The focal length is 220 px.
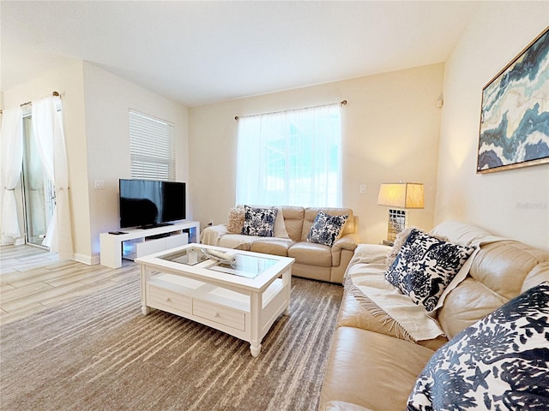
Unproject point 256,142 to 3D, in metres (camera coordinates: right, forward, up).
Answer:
(-0.31, 3.75, 1.06)

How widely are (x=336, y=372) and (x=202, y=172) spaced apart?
4.07 meters

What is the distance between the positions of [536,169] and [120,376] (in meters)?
2.52

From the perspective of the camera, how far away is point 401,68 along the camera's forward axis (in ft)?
9.43

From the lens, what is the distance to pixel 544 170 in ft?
3.62

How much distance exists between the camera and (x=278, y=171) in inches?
142

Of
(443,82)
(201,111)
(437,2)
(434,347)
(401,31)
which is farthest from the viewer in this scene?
(201,111)

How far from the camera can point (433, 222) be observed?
288cm

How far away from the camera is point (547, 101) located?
3.54 feet

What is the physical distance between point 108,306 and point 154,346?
2.69 feet

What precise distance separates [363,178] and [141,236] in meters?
3.26

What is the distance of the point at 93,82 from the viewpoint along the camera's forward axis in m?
2.91

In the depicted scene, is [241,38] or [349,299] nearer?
[349,299]

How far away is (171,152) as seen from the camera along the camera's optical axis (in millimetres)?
4129

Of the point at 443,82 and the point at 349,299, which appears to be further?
the point at 443,82

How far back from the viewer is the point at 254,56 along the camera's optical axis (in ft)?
8.61

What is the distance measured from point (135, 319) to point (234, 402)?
3.72ft

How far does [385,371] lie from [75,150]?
400 cm

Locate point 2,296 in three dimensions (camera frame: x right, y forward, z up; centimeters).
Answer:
(-259, 212, -87)

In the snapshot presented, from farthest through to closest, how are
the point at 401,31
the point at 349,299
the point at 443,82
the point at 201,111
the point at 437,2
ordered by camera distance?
1. the point at 201,111
2. the point at 443,82
3. the point at 401,31
4. the point at 437,2
5. the point at 349,299

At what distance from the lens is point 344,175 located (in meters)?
3.25

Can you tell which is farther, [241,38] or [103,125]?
[103,125]

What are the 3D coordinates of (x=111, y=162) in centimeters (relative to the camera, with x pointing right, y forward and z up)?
(-230, 315, 61)
